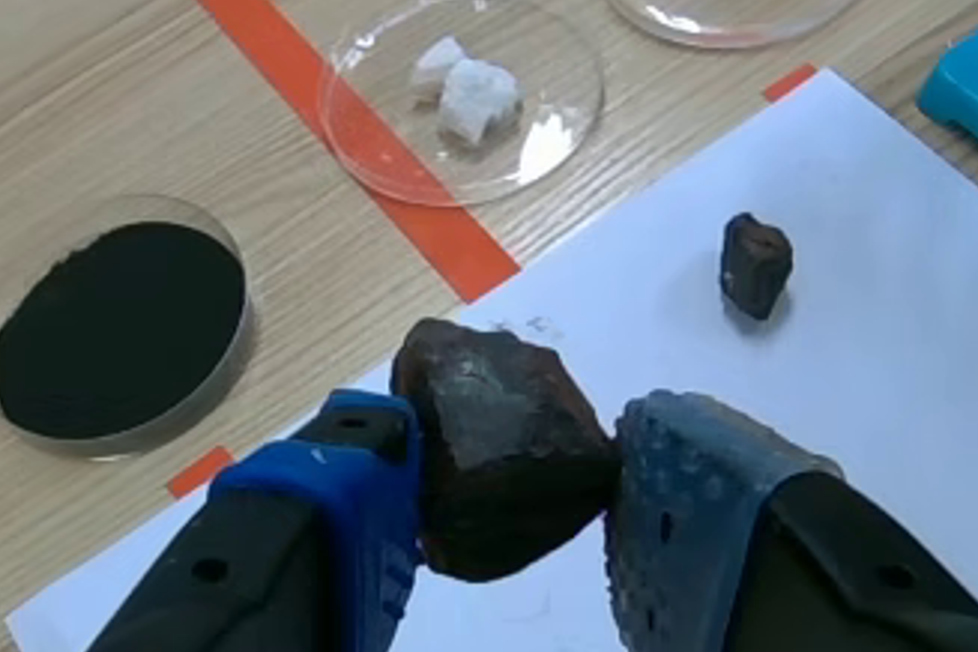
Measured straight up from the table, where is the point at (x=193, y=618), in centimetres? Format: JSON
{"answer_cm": 20.3}
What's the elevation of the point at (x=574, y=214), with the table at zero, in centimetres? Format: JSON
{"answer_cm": 0.0}
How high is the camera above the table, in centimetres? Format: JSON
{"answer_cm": 28.9}
